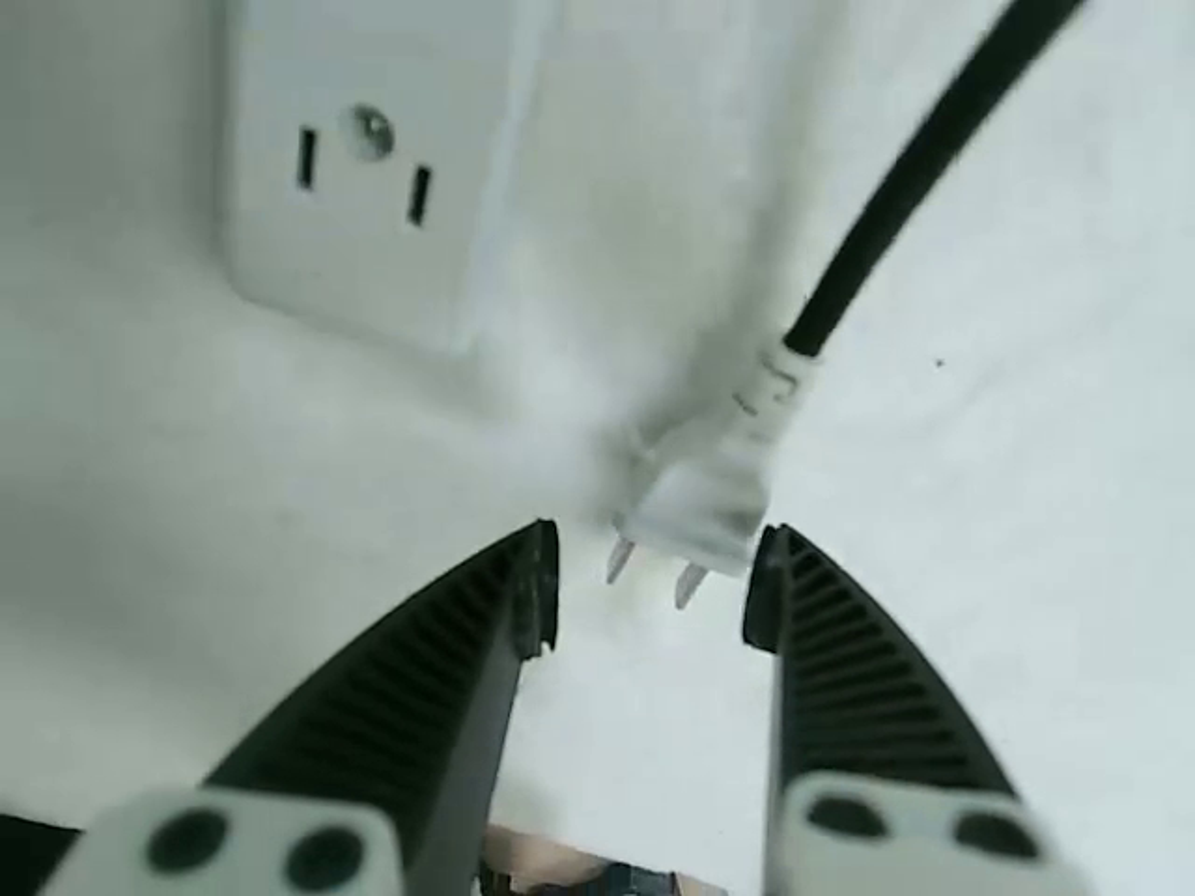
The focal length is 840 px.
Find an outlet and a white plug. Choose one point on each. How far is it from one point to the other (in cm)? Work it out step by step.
Outlet: pixel (379, 112), depth: about 8.4 cm
White plug: pixel (702, 484), depth: about 12.1 cm
Gap across the image: about 5.3 cm
Depth gap = 12.1 - 8.4 = 3.7 cm
Distance = sqrt(gap across the image^2 + depth gap^2) = sqrt(5.3^2 + 3.7^2) = 6.5 cm
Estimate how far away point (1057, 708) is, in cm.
16.7
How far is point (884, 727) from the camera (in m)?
0.09
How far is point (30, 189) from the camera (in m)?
0.11
